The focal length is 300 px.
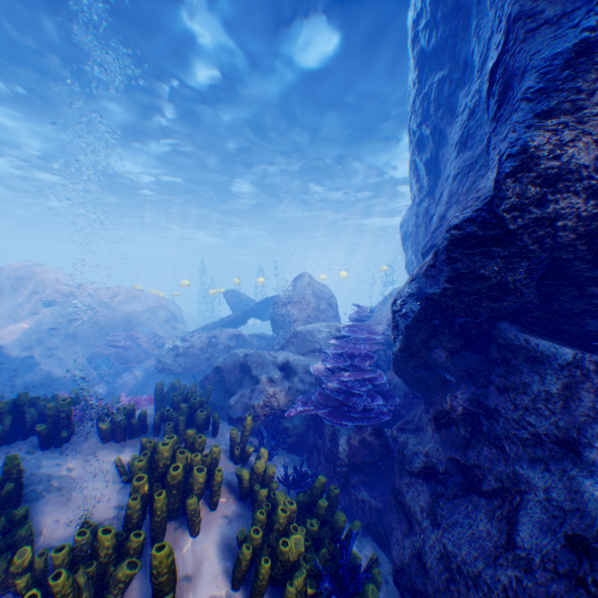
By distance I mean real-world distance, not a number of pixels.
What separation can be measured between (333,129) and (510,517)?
53.9ft

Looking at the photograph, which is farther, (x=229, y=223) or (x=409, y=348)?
(x=229, y=223)

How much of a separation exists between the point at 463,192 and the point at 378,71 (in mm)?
8743

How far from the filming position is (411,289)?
3943 mm

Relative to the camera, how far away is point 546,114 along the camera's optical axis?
261 cm

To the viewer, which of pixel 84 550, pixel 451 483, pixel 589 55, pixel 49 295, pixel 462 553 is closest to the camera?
pixel 589 55

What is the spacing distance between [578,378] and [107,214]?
134 ft

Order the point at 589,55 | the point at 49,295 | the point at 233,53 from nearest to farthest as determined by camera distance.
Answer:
the point at 589,55 < the point at 233,53 < the point at 49,295

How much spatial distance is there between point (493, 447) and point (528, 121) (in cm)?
331

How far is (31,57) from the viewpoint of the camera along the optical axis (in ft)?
36.8

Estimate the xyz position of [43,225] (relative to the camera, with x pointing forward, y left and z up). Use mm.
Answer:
(41438, 35416, 10165)

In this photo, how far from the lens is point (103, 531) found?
2.71 m

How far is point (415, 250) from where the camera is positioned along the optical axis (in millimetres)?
10453

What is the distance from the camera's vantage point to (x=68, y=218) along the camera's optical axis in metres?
36.5

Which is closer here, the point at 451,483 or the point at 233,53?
the point at 451,483

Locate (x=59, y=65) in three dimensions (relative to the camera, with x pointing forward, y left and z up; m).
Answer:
(11.58, 9.28, 9.03)

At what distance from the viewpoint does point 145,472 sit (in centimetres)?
343

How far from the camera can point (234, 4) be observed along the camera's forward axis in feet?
29.1

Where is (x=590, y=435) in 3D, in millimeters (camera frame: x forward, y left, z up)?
(2703, -2631, -1238)

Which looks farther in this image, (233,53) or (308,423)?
(233,53)

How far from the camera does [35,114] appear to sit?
48.9ft

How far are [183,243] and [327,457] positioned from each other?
173 feet

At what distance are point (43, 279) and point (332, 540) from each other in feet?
65.6
